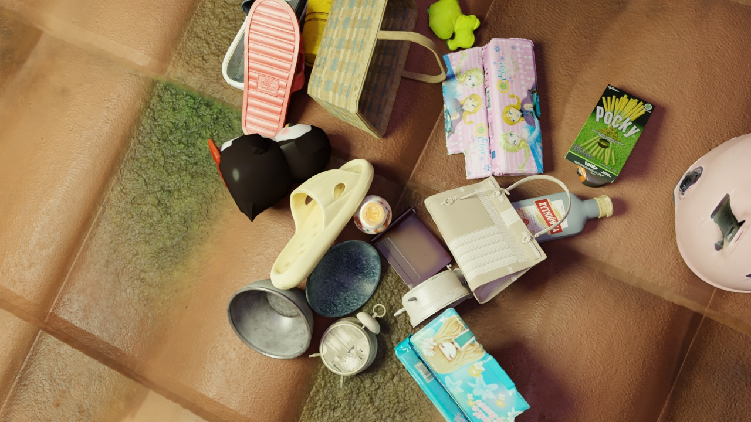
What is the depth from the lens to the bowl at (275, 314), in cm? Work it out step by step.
Opposite edges: (227, 319), (313, 319)
Physical span parallel to the image plane ≈ 13.8 cm
Apparent span = 313 − 227 = 86 px
Focal length ≈ 540 px
Distance = focal length × physical span ÷ apparent span = 540 × 13.8 ÷ 86 = 86.7 cm
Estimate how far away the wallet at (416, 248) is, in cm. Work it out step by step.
Opposite edges: (393, 221), (434, 275)
Physical span parallel to the image plane ≈ 11.4 cm
Apparent span = √((434 − 393)² + (275 − 221)²) = 68 px
Distance = focal length × physical span ÷ apparent span = 540 × 11.4 ÷ 68 = 90.5 cm
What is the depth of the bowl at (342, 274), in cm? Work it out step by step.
Opposite edges: (344, 241), (343, 316)
Physical span parallel to the image plane ≈ 12.2 cm
Apparent span = √((344 − 343)² + (316 − 241)²) = 75 px
Distance = focal length × physical span ÷ apparent span = 540 × 12.2 ÷ 75 = 87.8 cm
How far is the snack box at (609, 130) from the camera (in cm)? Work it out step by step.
Opposite edges: (631, 94), (582, 182)
Physical span parallel to the image plane ≈ 15.9 cm
Apparent span = √((631 − 582)² + (182 − 94)²) = 101 px
Distance = focal length × physical span ÷ apparent span = 540 × 15.9 ÷ 101 = 85.0 cm
